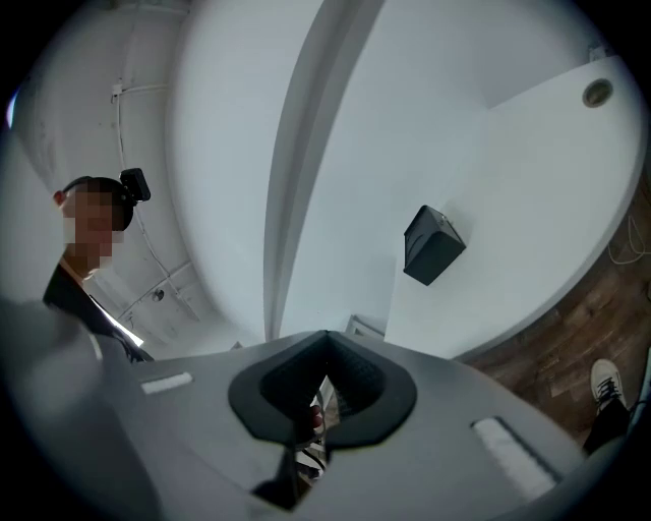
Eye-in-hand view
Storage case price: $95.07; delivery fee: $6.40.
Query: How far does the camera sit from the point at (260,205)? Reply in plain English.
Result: Looking through the camera, the point at (260,205) is about 71.3 cm away.
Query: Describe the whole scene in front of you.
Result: The view is a tilted fisheye shot of a mostly white room, with a dark box-shaped object resting on a white surface and a round, dull metallic-looking item near that surface's far end. A person in dark clothing with a device strapped to their head is on the left, near a wall with cables running along it. On the right there is a brown wood-look floor with a pale cable and a light-coloured shoe, and black gripper fingers are at the bottom.
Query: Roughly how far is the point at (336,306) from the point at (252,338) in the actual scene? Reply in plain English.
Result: Taking depth into account, the point at (336,306) and the point at (252,338) are 236.1 cm apart.
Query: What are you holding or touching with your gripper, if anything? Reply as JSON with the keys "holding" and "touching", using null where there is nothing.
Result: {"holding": null, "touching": null}
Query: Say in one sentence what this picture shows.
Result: A wide-angle view past a gripper shows a dark box-shaped object on a white surface, with a person wearing a head-mounted device off to the left.
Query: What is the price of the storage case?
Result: The storage case costs $95.07.
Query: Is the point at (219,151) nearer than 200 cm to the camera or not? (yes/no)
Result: yes
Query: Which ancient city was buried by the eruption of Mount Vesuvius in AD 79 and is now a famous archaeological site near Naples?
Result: The city was Pompeii.
